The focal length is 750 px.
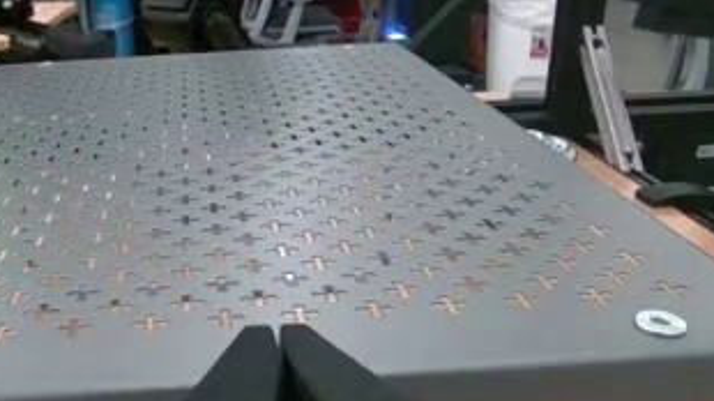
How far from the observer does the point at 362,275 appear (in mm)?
174

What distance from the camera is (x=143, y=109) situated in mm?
307

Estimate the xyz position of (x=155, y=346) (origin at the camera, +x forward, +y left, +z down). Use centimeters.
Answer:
(14.2, 4.0, 2.9)

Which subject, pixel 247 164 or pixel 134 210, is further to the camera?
pixel 247 164

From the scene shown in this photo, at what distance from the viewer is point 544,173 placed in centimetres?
24.0

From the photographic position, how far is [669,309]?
0.17m

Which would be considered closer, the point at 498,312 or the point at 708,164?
the point at 498,312

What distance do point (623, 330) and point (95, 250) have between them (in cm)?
12.1

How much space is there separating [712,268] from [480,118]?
4.97 inches

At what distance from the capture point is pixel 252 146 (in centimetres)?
26.1

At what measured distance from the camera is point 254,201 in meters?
0.21

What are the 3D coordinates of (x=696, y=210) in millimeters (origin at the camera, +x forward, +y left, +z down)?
(648, -262, 10)

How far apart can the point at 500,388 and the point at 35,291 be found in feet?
0.34

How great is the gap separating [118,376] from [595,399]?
9.0 cm

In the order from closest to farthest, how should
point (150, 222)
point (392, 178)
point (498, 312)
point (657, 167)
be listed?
point (498, 312)
point (150, 222)
point (392, 178)
point (657, 167)

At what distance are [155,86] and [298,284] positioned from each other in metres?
0.20

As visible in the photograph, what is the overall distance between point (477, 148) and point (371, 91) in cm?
8.6

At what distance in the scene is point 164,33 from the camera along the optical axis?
688 millimetres

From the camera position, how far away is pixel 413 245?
7.48 inches

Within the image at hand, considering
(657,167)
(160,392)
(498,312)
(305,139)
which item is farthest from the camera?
(657,167)

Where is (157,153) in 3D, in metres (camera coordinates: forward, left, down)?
(0.253, 0.069, -0.017)

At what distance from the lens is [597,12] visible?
0.78 metres
